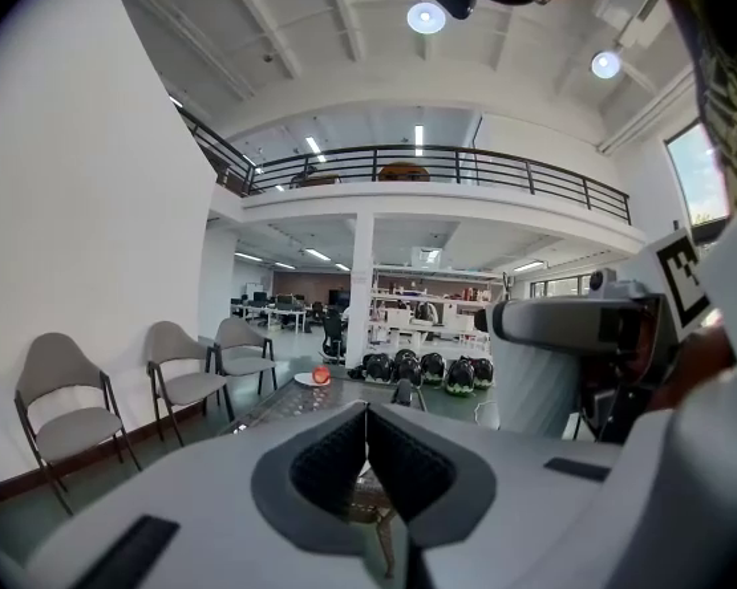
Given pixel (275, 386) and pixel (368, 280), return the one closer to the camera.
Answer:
pixel (275, 386)
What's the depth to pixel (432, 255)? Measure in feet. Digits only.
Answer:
9.4
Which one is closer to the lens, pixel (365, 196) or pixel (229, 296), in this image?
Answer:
pixel (365, 196)
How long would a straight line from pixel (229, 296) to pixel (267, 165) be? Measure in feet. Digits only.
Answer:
10.6
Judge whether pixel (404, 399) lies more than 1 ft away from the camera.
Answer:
Yes.
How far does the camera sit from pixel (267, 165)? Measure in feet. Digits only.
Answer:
11.3
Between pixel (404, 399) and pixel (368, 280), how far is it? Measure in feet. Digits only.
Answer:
7.0
